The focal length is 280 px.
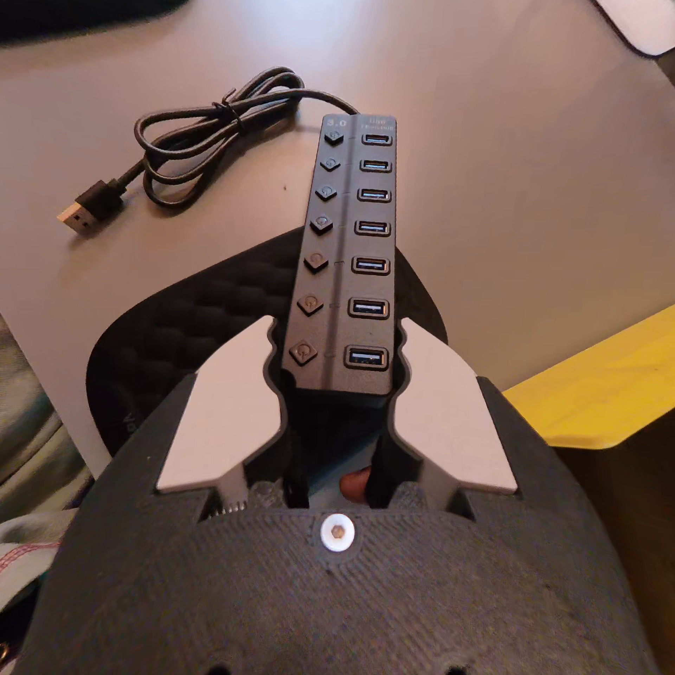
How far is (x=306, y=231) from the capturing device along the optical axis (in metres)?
0.140

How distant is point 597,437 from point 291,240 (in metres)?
0.151

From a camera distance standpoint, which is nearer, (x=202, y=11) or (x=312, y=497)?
(x=312, y=497)

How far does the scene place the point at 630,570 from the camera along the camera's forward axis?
0.506 ft

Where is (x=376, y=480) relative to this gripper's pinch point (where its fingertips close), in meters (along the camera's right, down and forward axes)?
(0.021, 0.085, 0.007)

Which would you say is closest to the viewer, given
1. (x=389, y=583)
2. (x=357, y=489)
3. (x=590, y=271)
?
(x=389, y=583)

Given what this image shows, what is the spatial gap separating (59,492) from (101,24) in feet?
1.017

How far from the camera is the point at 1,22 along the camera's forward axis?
0.162 m

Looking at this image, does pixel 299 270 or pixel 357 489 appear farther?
pixel 357 489

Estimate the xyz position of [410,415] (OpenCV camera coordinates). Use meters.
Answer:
(0.020, 0.021, 0.078)

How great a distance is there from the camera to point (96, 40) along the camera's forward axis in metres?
0.179

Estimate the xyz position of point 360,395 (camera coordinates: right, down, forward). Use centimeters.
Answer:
(0.9, 2.3, 11.3)

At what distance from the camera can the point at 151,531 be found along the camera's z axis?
0.053m

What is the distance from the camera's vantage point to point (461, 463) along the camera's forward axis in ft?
0.216

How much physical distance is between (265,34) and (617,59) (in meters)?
0.326

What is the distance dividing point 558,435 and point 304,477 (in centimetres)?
10.7

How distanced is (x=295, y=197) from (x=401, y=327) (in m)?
0.122

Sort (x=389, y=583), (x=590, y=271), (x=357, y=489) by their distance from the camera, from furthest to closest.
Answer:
1. (x=590, y=271)
2. (x=357, y=489)
3. (x=389, y=583)

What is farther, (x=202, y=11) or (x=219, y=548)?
(x=202, y=11)

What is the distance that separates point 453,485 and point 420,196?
7.72 inches

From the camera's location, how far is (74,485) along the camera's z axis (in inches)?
7.87

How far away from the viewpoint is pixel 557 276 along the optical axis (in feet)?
0.691

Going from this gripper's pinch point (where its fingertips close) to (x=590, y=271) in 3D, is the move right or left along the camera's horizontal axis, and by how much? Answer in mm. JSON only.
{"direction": "right", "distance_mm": 194}

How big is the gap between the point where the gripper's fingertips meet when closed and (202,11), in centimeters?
24.4

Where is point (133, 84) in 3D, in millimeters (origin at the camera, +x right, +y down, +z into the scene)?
(-129, -159, 178)

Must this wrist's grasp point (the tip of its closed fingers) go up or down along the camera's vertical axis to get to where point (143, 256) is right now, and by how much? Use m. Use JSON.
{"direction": "up", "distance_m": 0.038}

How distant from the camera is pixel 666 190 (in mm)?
247
